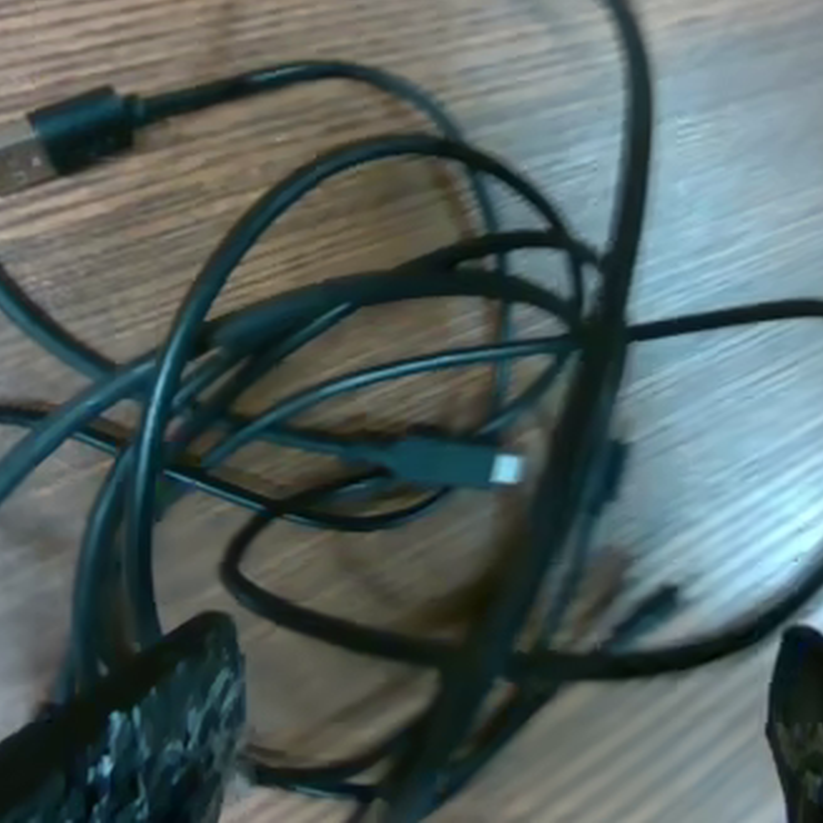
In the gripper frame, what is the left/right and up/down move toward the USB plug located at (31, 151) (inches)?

left: 3.7in / up: 1.7in

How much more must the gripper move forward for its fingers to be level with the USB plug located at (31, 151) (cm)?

approximately 8.8cm

